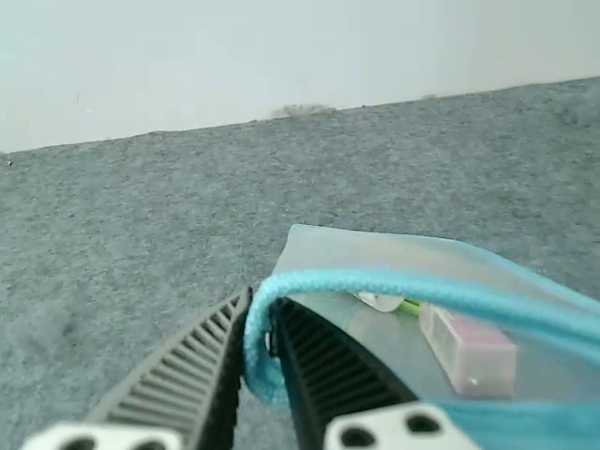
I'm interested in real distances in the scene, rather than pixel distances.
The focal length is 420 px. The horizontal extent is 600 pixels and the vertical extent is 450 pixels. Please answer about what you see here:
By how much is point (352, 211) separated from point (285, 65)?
0.670 feet

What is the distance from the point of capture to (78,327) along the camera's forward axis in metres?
0.278

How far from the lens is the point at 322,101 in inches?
18.99

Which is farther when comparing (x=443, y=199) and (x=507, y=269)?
(x=443, y=199)

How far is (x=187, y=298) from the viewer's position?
291 millimetres

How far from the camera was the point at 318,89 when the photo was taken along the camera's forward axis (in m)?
0.474

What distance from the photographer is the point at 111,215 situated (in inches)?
14.39

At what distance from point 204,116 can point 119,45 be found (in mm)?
107

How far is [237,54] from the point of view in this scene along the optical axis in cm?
44.6

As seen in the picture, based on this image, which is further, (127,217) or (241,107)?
(241,107)

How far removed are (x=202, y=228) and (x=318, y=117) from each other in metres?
0.204

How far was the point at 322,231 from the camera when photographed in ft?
1.072

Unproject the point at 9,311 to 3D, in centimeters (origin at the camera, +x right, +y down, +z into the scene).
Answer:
(-19.9, 5.8, 29.2)

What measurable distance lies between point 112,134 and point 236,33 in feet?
0.583

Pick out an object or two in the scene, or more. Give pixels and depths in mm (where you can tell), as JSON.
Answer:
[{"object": "pouch", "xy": [412, 267]}, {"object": "pinkish eraser", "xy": [466, 352]}, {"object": "pale wall", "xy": [282, 56], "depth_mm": 453}]

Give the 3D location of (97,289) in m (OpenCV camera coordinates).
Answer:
(-0.144, 0.044, 0.303)

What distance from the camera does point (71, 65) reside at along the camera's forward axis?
16.98 inches

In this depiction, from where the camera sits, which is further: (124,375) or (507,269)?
(507,269)
